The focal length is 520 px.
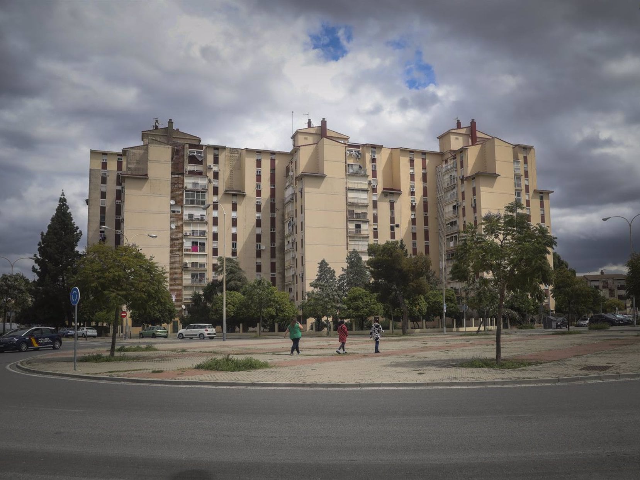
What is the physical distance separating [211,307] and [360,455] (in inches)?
2663

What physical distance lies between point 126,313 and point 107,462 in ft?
111

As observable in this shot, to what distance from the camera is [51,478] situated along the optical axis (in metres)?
5.90

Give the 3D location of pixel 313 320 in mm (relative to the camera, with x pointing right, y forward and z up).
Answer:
(-940, 76393, -11730)

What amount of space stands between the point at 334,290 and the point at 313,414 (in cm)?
5181

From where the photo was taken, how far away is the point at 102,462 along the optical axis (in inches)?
256

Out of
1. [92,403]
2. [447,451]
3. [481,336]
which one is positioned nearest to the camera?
[447,451]

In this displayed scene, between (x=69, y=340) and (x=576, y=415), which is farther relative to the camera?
(x=69, y=340)

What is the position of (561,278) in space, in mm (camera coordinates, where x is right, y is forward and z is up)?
(21239, 45788, -3376)

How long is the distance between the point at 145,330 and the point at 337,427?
57785mm

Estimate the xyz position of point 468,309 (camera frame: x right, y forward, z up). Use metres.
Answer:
(17.27, 60.72, -8.06)

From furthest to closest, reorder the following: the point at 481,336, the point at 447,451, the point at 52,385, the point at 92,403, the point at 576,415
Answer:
1. the point at 481,336
2. the point at 52,385
3. the point at 92,403
4. the point at 576,415
5. the point at 447,451

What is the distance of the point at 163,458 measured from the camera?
6.58 meters

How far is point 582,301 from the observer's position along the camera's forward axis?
43.7 meters

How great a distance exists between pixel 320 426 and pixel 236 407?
8.98 ft

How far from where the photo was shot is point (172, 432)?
8127mm

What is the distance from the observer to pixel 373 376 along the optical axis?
15618 mm

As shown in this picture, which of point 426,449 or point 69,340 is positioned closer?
point 426,449

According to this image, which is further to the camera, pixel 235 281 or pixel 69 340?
pixel 235 281

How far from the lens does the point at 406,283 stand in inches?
2001

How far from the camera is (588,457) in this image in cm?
639

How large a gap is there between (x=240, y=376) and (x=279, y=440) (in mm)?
8981

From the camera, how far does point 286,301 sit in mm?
64440
